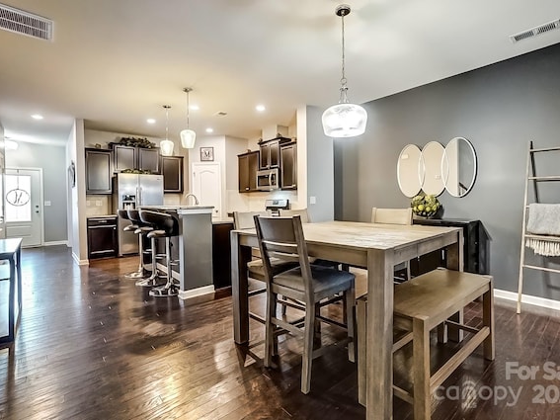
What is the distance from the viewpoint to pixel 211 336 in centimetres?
258

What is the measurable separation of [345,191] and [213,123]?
2913mm

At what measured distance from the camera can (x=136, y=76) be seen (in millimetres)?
3724

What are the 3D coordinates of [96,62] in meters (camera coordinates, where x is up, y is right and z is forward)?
(1.57, -1.95, 3.36)

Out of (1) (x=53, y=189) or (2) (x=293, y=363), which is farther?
(1) (x=53, y=189)

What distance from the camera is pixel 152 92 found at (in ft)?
14.0

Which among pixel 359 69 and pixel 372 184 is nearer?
pixel 359 69

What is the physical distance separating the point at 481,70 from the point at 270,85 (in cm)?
252

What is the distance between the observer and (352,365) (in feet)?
6.85

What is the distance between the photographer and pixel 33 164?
8.28 m

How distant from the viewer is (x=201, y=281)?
3564 millimetres

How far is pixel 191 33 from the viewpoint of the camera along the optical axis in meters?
2.75

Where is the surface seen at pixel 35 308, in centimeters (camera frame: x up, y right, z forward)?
(-104, -258, 334)

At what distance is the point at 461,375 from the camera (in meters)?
1.93

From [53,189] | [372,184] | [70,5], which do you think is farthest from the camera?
[53,189]

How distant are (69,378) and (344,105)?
2.64 metres

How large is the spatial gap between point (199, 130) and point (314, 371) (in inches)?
232

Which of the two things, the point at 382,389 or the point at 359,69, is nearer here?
the point at 382,389

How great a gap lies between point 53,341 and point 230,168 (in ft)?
17.2

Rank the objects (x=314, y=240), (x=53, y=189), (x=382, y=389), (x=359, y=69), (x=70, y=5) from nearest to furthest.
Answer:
(x=382, y=389)
(x=314, y=240)
(x=70, y=5)
(x=359, y=69)
(x=53, y=189)

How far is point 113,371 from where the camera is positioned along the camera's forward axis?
2.09 meters

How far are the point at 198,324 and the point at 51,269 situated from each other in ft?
13.3

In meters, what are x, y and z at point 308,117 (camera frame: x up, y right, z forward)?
(1.48, 0.46, 4.88)
